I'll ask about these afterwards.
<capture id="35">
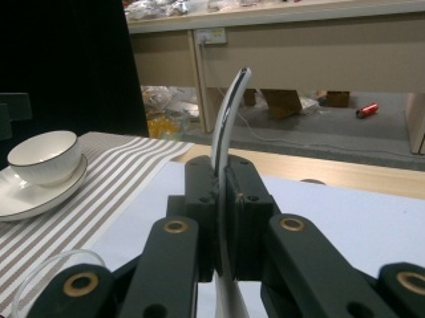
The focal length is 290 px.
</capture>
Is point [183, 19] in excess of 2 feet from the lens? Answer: yes
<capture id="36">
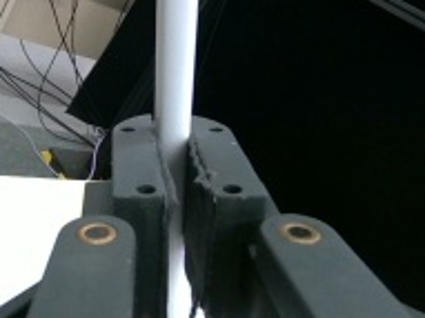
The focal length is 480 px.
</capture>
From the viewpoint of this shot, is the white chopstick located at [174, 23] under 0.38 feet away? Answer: yes
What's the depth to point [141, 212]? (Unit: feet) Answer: 0.3
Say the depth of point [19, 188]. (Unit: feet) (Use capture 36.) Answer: 1.6
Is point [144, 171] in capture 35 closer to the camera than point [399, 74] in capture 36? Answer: yes
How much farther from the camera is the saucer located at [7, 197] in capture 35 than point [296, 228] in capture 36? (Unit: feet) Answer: 1.2
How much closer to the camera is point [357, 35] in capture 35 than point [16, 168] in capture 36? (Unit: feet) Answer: 0.8
